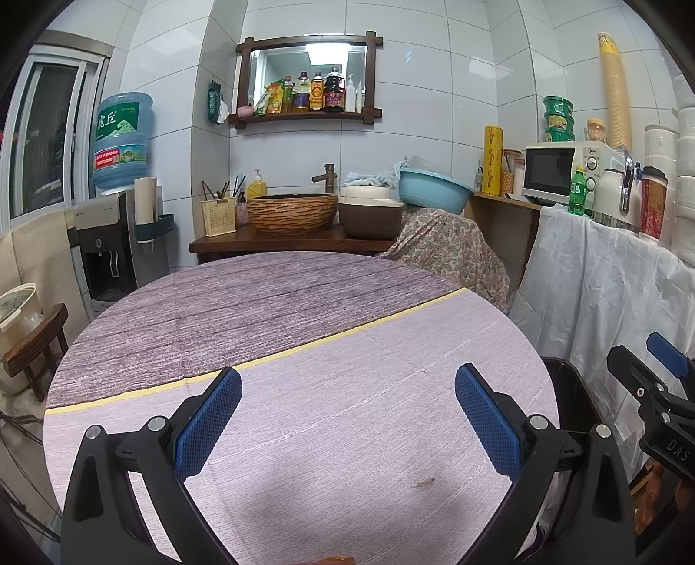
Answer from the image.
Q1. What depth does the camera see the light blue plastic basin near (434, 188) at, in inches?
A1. I'd estimate 36.7 in.

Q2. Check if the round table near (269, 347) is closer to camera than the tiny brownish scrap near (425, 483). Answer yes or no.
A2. no

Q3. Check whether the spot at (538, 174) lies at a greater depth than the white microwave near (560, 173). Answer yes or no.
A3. yes

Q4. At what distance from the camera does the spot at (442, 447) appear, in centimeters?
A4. I'd estimate 20.1 cm.

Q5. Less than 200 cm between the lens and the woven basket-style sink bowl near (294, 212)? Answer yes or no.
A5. yes

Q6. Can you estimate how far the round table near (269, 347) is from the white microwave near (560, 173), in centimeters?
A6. Straight line: 105.5 cm.

